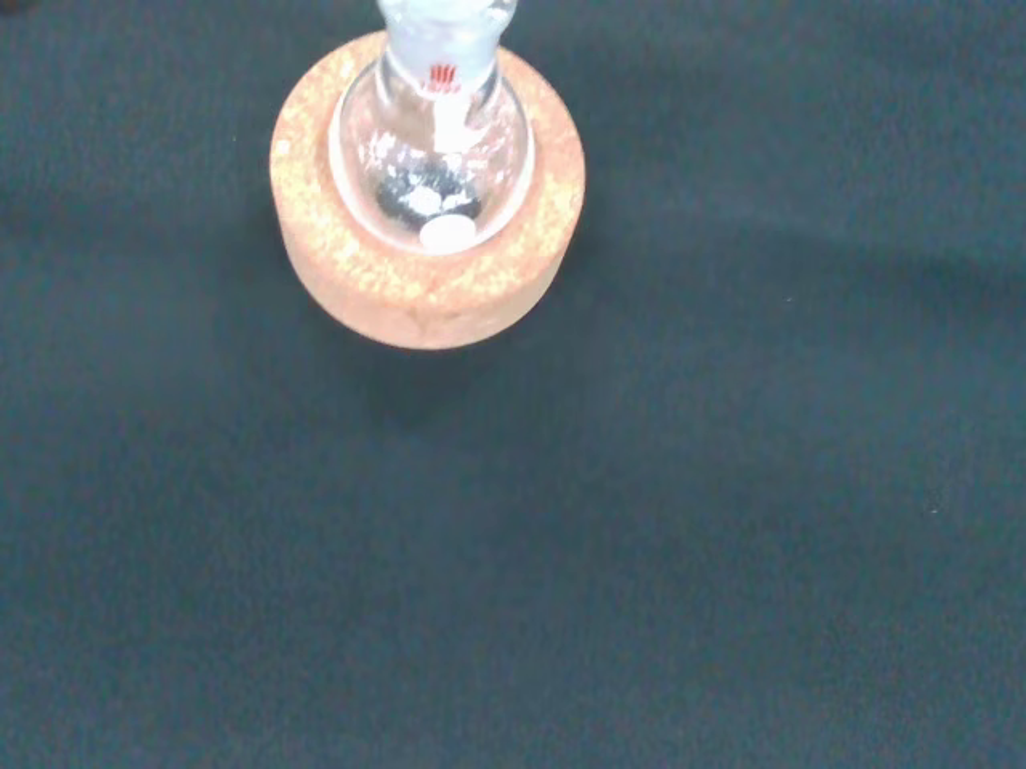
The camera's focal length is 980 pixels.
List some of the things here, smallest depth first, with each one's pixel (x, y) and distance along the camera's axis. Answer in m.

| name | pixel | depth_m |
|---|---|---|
| clear glass flask | [432, 148] | 0.225 |
| cork ring stand | [385, 295] | 0.233 |

